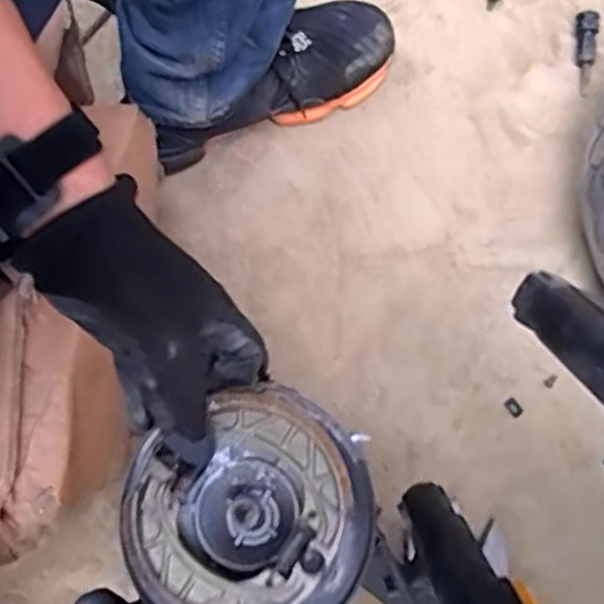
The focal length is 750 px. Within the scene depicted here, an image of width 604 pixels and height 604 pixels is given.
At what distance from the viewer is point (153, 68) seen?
1.834ft

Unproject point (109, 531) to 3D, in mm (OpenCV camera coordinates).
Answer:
(-167, 198, 648)

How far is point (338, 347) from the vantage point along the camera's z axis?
69.2 centimetres

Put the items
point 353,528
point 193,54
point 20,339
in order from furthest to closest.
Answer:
1. point 193,54
2. point 20,339
3. point 353,528

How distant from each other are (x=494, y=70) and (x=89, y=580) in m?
0.602

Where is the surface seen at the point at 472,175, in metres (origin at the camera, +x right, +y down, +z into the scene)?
(0.162, -0.120, 0.721)

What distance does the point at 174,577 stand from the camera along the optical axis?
354mm

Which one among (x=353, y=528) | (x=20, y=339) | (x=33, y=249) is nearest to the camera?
(x=33, y=249)

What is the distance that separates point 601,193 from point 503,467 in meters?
0.252

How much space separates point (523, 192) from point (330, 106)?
0.202 metres

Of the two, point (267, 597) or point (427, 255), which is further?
point (427, 255)

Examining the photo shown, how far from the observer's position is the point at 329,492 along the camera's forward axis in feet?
1.188

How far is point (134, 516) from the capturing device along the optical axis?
1.185 ft

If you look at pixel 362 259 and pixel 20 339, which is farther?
pixel 362 259

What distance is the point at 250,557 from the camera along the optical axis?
1.300 feet

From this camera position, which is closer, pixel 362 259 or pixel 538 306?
pixel 538 306

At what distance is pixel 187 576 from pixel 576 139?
57.1 centimetres

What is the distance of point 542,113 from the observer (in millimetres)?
734

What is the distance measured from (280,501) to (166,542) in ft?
0.226

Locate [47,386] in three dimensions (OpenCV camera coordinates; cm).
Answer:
(-15.8, 5.2, 46.1)

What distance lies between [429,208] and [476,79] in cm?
14.2

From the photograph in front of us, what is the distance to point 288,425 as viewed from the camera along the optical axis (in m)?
0.373

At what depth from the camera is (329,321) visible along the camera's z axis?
2.285ft
